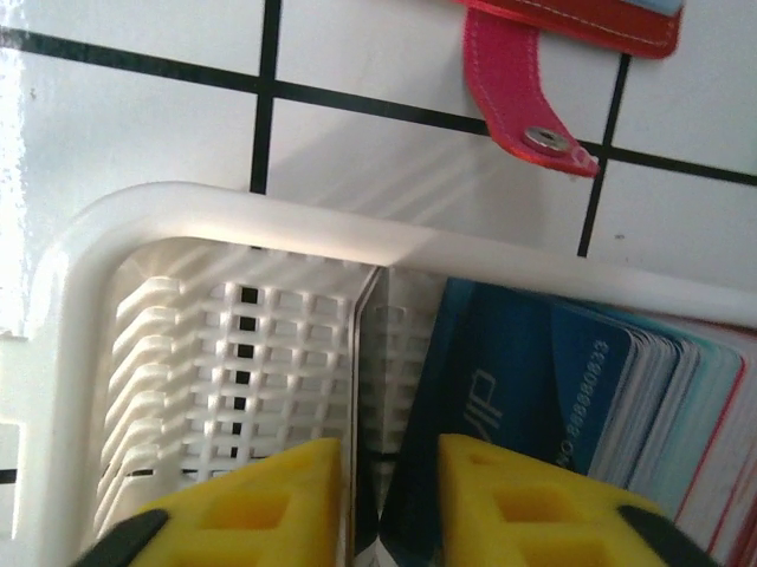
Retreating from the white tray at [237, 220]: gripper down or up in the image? down
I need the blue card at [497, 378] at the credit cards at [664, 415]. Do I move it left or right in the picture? right
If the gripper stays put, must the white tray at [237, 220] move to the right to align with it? Yes
